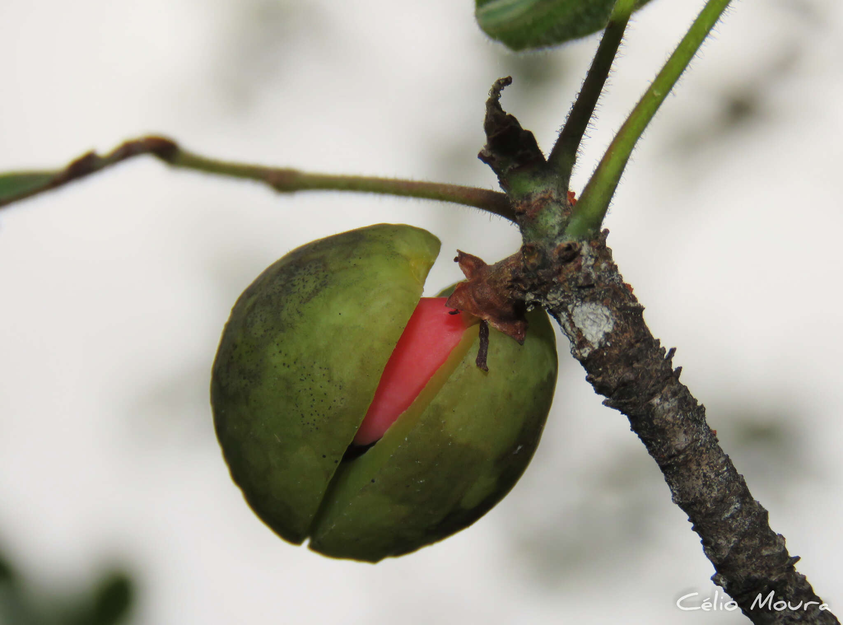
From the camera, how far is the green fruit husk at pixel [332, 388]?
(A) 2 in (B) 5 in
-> A
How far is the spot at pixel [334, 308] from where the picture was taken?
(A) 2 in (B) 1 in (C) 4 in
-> A
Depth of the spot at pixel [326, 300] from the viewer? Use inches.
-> 2 in.
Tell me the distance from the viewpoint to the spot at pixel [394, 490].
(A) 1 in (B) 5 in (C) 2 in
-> C
